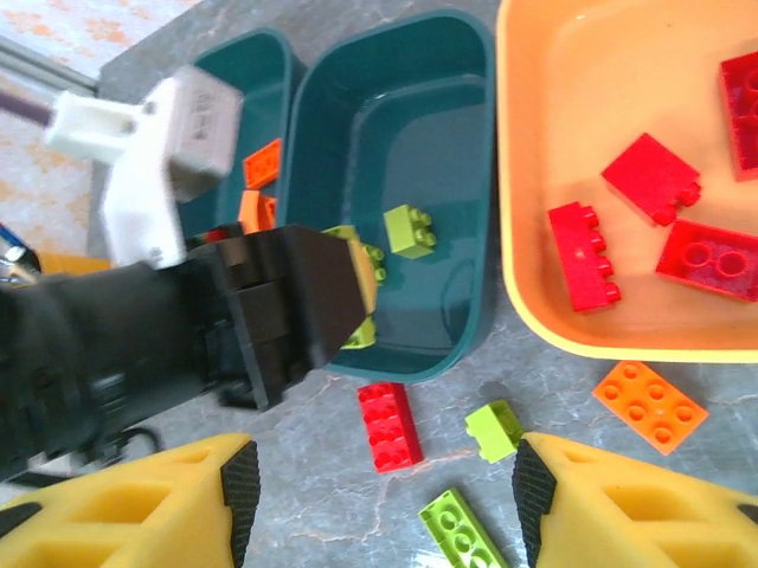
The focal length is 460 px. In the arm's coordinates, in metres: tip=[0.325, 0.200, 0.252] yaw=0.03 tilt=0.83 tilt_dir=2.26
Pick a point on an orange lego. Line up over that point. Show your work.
Orange lego: at (635, 393)
Spot straight below the gripper: (590, 391)
Gap right in the picture ~ 0.023 m
Gap up in the picture ~ 0.000 m
Picture right, in the arm's axes = (cos(yaw), sin(yaw)) = (cos(0.03), sin(0.03)) = (1.000, 0.030)
Picture up, in the arm's axes = (-sin(yaw), cos(yaw)) = (-0.030, 1.000)
Move = gap right * picture right + gap up * picture up = 0.023 * (1.000, 0.030) + 0.000 * (-0.030, 1.000) = (0.023, 0.001) m
Goal = tip + move = (0.325, 0.200) + (0.023, 0.001) = (0.348, 0.201) m
Length of the move = sqrt(0.023**2 + 0.001**2) = 0.023 m
Lined up to begin with (within 0.02 m)? 0.023 >= 0.02, so no
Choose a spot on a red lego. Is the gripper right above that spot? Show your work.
Red lego: at (656, 180)
Spot straight below the gripper: (590, 391)
Gap right in the picture ~ 0.044 m
Gap up in the picture ~ 0.115 m
Picture right, in the arm's axes = (cos(yaw), sin(yaw)) = (cos(0.03), sin(0.03)) = (1.000, 0.030)
Picture up, in the arm's axes = (-sin(yaw), cos(yaw)) = (-0.030, 1.000)
Move = gap right * picture right + gap up * picture up = 0.044 * (1.000, 0.030) + 0.115 * (-0.030, 1.000) = (0.041, 0.116) m
Goal = tip + move = (0.325, 0.200) + (0.041, 0.116) = (0.366, 0.316) m
Length of the move = sqrt(0.041**2 + 0.116**2) = 0.123 m
Lined up (within 0.02 m)? 0.123 >= 0.02, so no
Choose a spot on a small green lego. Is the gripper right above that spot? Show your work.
Small green lego: at (411, 237)
Spot straight below the gripper: (590, 391)
Gap right in the picture ~ -0.108 m
Gap up in the picture ~ 0.104 m
Picture right, in the arm's axes = (cos(yaw), sin(yaw)) = (cos(0.03), sin(0.03)) = (1.000, 0.030)
Picture up, in the arm's axes = (-sin(yaw), cos(yaw)) = (-0.030, 1.000)
Move = gap right * picture right + gap up * picture up = -0.108 * (1.000, 0.030) + 0.104 * (-0.030, 1.000) = (-0.111, 0.101) m
Goal = tip + move = (0.325, 0.200) + (-0.111, 0.101) = (0.214, 0.301) m
Length of the move = sqrt((-0.111)**2 + 0.101**2) = 0.150 m
Lined up (within 0.02 m)? 0.150 >= 0.02, so no
